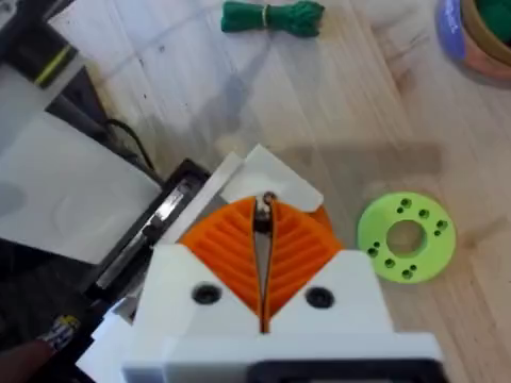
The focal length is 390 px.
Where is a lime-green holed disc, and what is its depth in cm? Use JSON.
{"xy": [407, 236], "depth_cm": 38.8}
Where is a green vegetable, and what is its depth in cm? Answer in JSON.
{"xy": [273, 16], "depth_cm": 37.5}
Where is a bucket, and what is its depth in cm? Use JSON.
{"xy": [503, 48], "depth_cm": 29.0}
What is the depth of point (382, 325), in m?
0.10
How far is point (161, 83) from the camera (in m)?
0.41
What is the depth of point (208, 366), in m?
0.09
